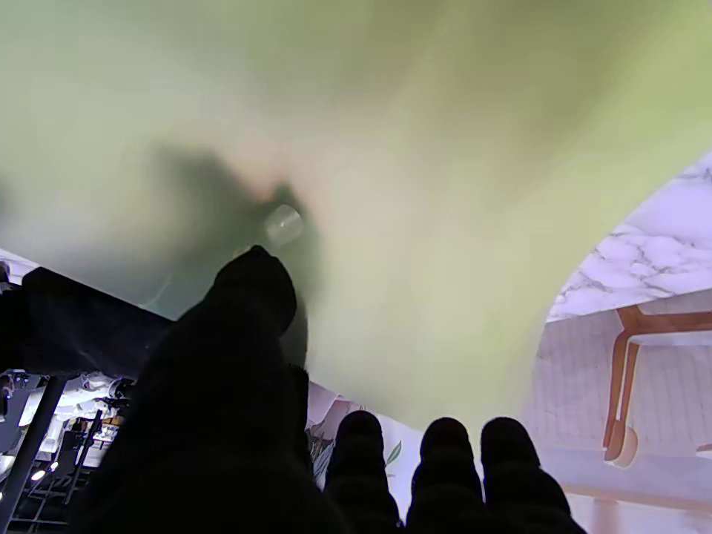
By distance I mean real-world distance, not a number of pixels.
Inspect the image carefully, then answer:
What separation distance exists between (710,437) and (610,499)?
12.3 centimetres

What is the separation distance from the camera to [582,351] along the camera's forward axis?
20.54 inches

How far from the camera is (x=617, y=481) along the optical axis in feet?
1.460

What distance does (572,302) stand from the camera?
0.415 meters

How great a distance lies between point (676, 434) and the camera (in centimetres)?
42.3

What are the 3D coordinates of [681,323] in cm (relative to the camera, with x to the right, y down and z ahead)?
(36.5, 6.4, 45.0)

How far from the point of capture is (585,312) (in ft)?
1.405

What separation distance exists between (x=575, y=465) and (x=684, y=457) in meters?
0.114

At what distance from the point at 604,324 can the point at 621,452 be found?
15.2 centimetres

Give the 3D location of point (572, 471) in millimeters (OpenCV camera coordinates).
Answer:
(264, 249, 482)

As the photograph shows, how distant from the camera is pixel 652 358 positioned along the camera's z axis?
1.520ft

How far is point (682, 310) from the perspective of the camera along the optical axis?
1.480 feet

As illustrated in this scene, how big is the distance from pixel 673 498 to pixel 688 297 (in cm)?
21.4

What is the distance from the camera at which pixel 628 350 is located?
1.588 ft

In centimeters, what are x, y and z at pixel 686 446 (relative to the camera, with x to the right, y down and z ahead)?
(34.6, 18.7, 41.3)

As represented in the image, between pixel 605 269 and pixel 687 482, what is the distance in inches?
10.11

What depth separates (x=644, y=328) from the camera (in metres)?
0.476

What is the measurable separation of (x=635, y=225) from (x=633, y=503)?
1.099 feet
